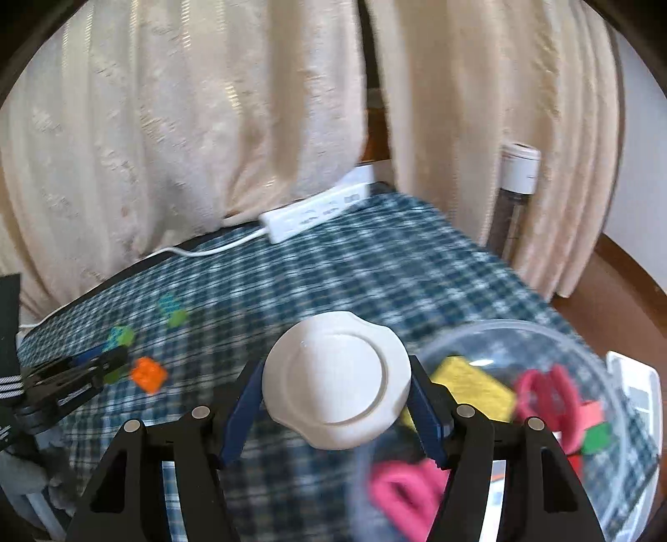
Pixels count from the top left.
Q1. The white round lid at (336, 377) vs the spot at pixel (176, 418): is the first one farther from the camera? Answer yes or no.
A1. no

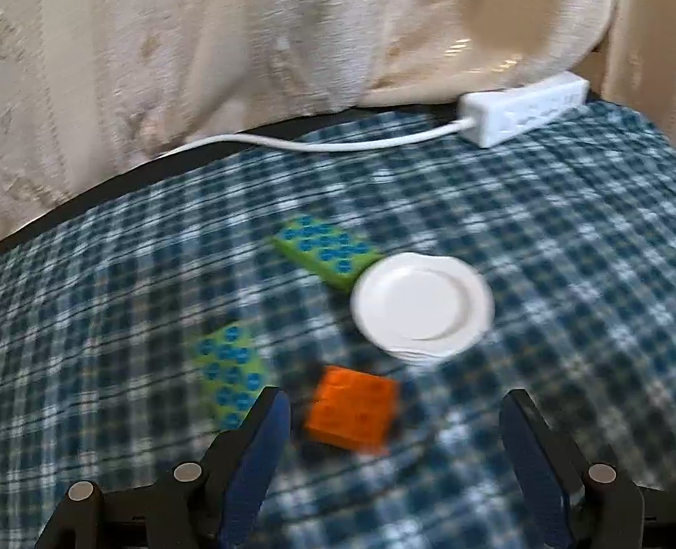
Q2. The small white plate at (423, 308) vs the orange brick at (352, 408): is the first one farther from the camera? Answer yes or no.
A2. yes

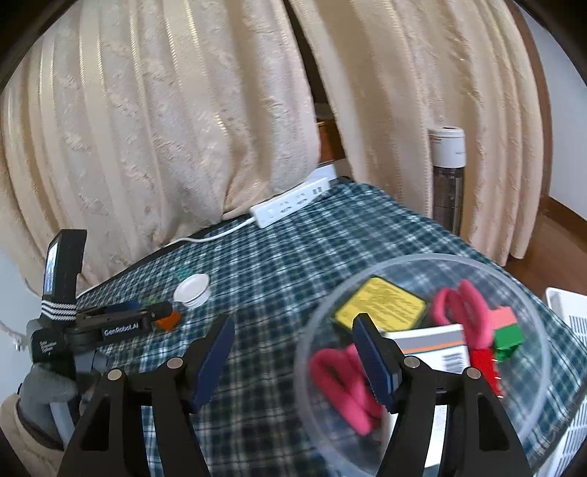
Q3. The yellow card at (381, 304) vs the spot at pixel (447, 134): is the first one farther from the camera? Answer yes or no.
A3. no

